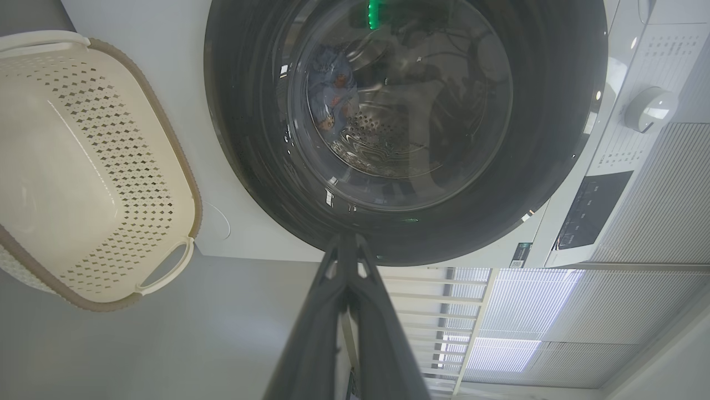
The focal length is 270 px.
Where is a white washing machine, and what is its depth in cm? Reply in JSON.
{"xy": [402, 198], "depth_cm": 43.8}
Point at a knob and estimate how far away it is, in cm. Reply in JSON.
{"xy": [652, 107], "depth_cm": 26.6}
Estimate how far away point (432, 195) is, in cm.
42.0
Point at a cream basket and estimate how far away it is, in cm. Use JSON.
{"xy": [102, 209], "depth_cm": 41.4}
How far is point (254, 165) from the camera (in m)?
0.381
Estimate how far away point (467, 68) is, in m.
0.348
